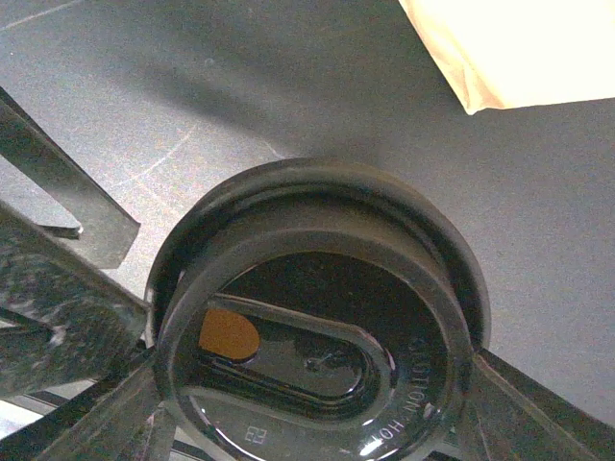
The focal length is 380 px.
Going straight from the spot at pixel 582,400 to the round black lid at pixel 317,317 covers 23cm.
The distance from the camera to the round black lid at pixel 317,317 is 8cm.
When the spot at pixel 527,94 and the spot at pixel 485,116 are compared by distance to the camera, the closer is the spot at pixel 527,94.
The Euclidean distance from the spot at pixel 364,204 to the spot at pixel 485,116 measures 13cm.
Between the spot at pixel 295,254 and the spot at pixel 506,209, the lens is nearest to the spot at pixel 295,254.
